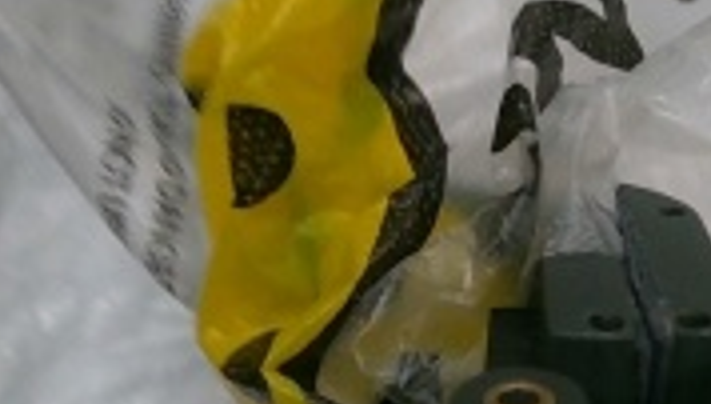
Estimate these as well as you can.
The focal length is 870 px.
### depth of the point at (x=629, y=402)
0.076 m

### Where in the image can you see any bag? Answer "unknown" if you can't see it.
(x=333, y=190)

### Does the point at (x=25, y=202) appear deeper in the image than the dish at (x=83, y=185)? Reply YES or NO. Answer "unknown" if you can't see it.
unknown

